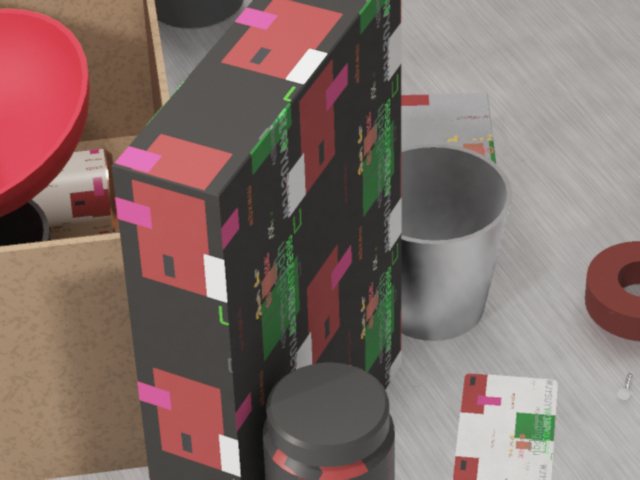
Which one is farther, camera-wise: the jar located at [329, 426] or the cup located at [447, 211]? Answer in JSON. -> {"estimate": "cup"}
What is the Euclidean distance between pixel [90, 0] and the jar located at [329, 426]? In centimeters, please. Answer in JSON. -> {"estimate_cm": 42.9}
I want to know how far pixel [87, 301] is from the camera. In centimeters, please. Answer in JSON. -> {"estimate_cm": 104.6}
I need the actual distance from the cup located at [447, 211] to pixel [191, 199], not the on-screen one. In centimeters, please. Answer in JSON. -> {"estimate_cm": 36.8}
